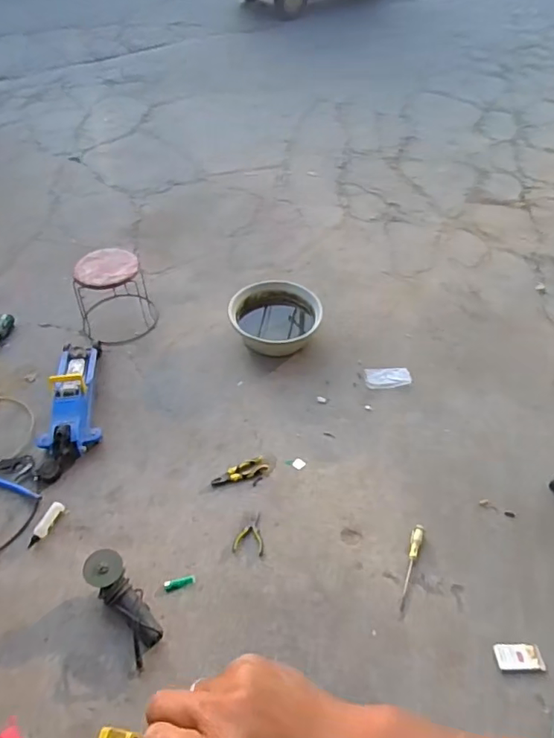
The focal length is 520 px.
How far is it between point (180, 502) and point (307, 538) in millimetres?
409

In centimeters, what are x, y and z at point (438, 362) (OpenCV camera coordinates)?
(62.3, -2.4, 201.4)

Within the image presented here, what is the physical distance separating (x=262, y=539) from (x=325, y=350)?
0.795 meters

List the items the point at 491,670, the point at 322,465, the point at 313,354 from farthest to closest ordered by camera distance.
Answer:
the point at 313,354 → the point at 322,465 → the point at 491,670

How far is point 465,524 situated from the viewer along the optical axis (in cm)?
160.6

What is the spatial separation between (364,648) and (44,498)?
1026mm

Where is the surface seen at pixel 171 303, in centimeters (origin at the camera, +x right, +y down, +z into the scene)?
(-44.3, -27.7, 220.1)

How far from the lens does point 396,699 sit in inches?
48.53

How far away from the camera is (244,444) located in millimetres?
1753

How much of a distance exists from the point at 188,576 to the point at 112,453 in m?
0.494

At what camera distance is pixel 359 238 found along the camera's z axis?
2.576 m

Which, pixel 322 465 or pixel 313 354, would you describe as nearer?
pixel 322 465

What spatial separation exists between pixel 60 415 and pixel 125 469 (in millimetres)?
285

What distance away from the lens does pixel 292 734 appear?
27.4 cm

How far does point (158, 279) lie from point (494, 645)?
5.982 ft

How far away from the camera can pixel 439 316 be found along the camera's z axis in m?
2.181

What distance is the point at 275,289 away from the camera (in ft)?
7.137

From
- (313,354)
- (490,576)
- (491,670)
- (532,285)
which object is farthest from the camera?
(532,285)

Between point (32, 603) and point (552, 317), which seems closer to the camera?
point (32, 603)

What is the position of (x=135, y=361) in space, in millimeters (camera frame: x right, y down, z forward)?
(-550, -27, 2029)

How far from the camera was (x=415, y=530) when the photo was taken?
60.61 inches

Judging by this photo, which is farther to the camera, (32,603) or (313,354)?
(313,354)

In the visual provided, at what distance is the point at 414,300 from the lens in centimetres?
225.1
